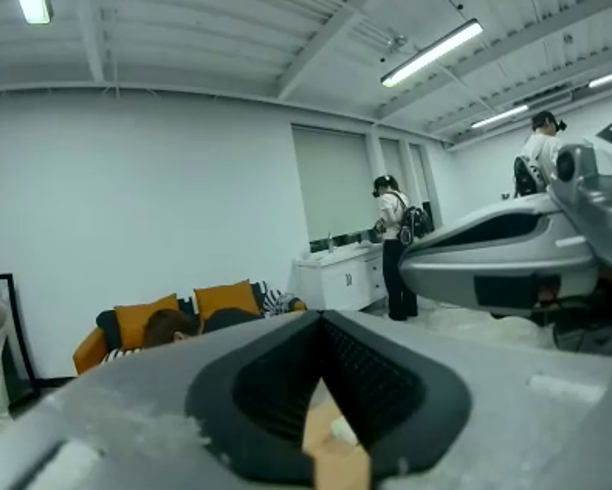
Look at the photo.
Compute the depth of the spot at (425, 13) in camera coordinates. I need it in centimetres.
137.2 cm.
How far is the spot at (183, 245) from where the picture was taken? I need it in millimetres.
2064 mm.
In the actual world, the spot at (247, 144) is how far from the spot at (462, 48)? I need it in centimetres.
299.8 cm.
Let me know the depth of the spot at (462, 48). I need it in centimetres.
188.5 cm.
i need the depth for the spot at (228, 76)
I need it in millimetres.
2149 mm.
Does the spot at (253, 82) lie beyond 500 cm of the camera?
No.
